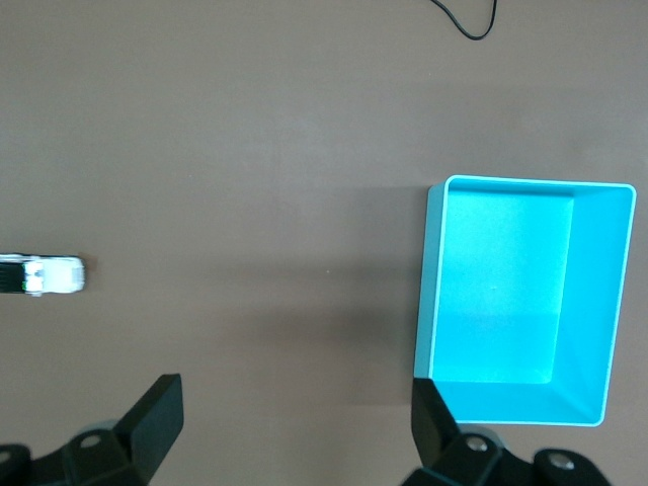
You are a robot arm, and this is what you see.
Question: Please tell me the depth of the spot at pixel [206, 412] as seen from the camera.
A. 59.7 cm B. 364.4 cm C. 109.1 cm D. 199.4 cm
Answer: A.

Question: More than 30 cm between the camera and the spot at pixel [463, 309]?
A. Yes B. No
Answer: A.

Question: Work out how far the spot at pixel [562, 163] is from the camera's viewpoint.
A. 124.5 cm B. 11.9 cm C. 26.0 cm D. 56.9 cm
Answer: D.

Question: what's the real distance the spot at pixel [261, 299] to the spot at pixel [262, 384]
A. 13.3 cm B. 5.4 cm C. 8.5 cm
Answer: A.

